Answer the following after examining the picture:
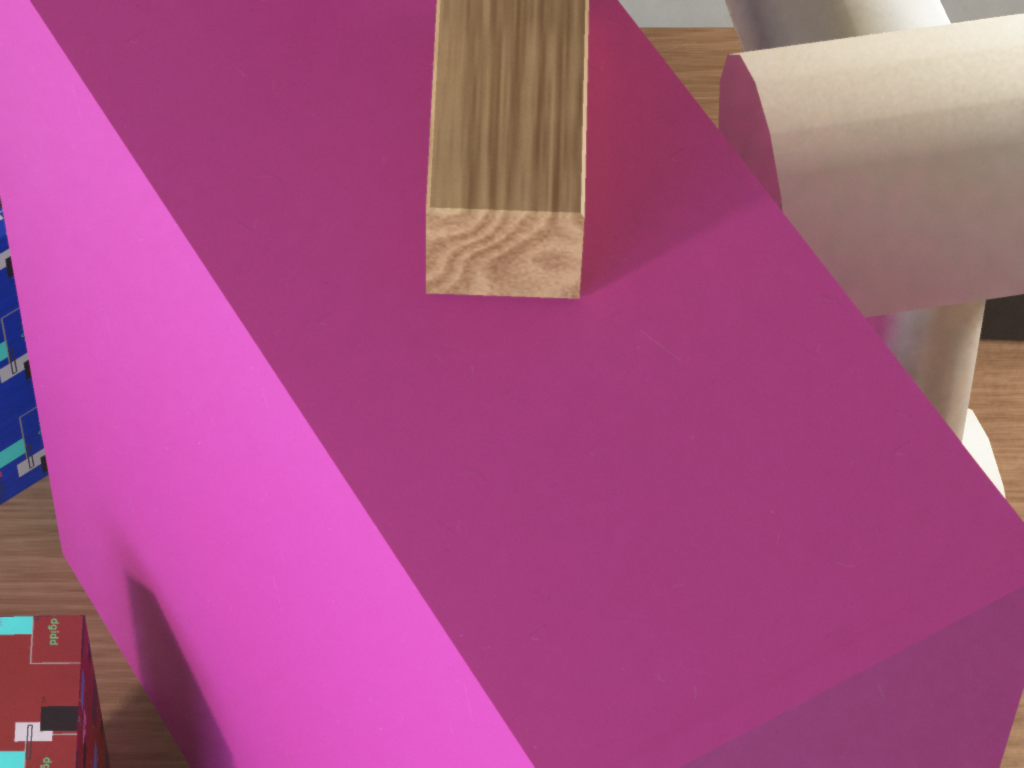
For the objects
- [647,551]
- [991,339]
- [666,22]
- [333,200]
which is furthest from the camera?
[666,22]

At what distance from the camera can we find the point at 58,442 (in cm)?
158.9

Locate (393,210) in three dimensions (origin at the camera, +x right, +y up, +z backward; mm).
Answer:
(-42, 61, -1207)

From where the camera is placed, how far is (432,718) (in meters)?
1.179

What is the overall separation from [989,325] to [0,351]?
0.514 meters

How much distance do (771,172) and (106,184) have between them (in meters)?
0.249

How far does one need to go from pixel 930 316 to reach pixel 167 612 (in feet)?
1.273

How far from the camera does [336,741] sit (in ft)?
4.368

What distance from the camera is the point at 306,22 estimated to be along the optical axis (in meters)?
1.253

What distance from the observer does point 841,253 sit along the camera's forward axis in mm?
1289

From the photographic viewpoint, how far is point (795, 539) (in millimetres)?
1136

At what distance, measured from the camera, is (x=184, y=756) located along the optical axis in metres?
1.648

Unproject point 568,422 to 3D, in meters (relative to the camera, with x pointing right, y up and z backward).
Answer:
(0.019, -0.013, -1.160)

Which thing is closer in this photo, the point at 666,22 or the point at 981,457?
the point at 981,457

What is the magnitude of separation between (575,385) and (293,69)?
169 mm

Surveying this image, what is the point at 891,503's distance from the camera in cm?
114.5

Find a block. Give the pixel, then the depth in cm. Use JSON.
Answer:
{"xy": [507, 148], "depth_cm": 116.1}
